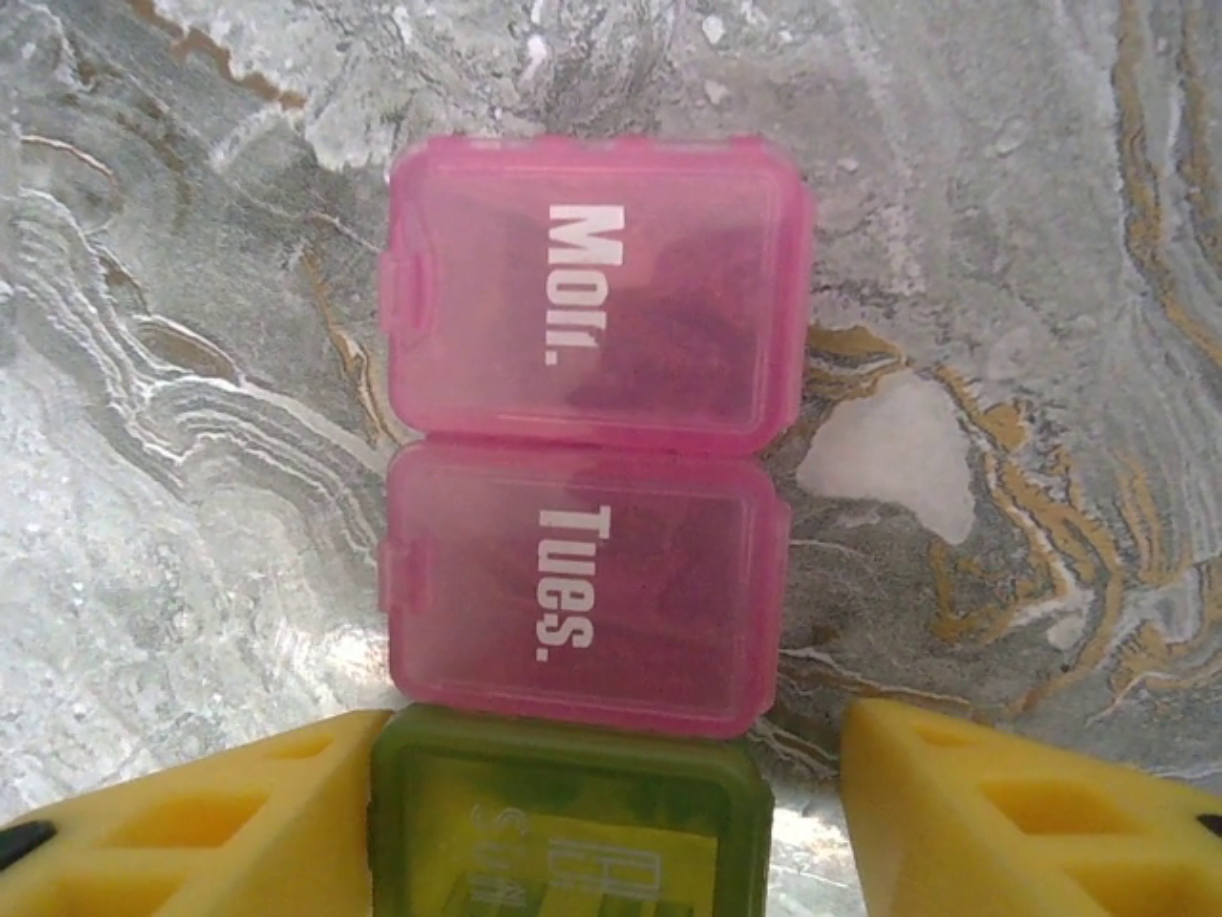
**camera to the pink lid at pixel (x=566, y=583) distance pls**
7.3 cm

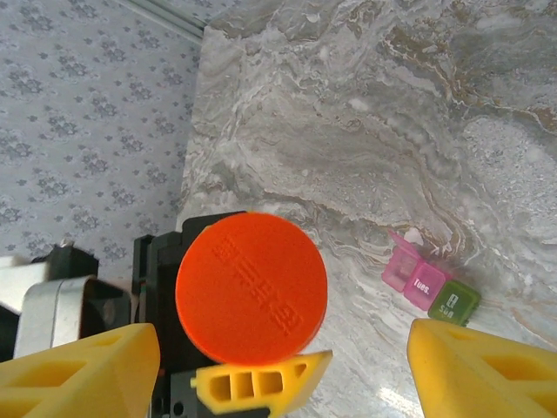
**camera to the orange cap distance pls**
10.9 cm

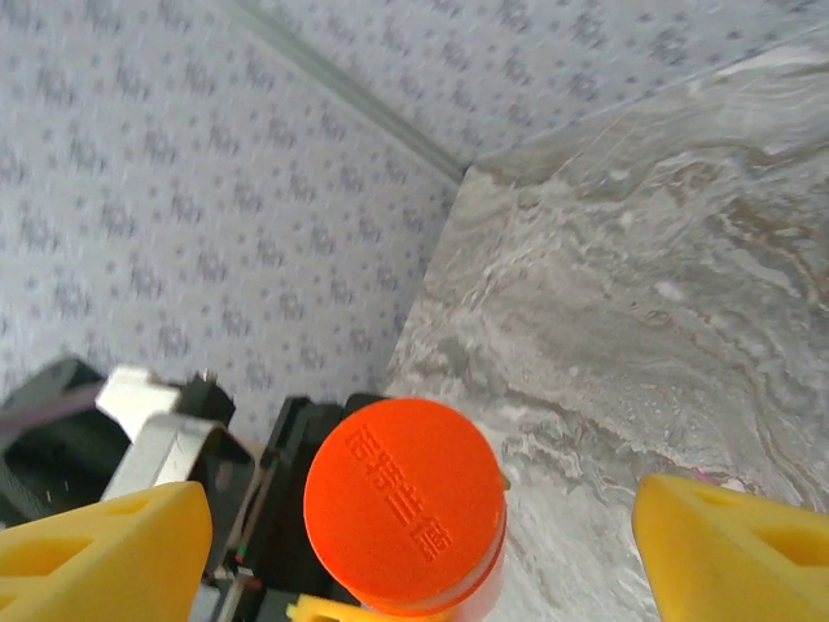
**camera to the round orange cap distance pls**
12.4 cm

